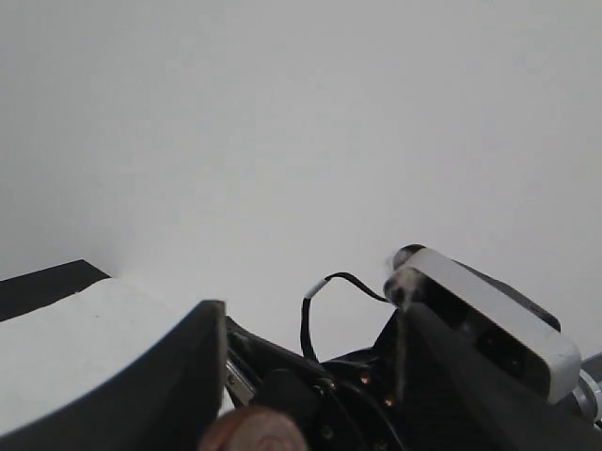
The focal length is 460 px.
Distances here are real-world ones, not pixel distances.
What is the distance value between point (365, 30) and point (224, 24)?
0.211 m

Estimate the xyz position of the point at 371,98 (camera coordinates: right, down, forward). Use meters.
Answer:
(0.095, -0.147, 0.638)

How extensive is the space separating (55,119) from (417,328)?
2.766ft

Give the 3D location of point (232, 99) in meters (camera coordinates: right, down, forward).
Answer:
(-0.104, -0.161, 0.705)

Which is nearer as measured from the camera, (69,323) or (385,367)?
(385,367)

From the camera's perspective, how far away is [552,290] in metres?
0.624

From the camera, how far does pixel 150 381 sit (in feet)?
0.256

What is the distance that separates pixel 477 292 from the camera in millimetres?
184

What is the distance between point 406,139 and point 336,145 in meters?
0.100

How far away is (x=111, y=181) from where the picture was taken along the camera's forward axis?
31.15 inches

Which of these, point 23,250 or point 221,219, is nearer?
point 221,219

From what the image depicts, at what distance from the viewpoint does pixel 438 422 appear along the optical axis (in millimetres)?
88

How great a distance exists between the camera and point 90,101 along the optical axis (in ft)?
2.535

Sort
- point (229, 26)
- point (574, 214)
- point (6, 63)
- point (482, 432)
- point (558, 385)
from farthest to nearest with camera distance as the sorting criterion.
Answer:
1. point (6, 63)
2. point (229, 26)
3. point (574, 214)
4. point (558, 385)
5. point (482, 432)

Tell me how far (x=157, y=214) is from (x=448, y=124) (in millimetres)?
481

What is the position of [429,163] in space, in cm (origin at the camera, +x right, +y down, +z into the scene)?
(17.4, -5.7, 63.3)

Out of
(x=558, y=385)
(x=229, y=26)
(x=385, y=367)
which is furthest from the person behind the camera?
(x=229, y=26)

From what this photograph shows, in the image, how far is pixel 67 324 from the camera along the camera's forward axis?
63.4 cm

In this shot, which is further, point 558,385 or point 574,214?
point 574,214

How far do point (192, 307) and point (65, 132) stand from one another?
0.368 metres

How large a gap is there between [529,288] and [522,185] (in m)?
0.142

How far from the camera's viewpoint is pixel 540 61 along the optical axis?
569mm

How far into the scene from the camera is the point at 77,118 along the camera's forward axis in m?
0.785
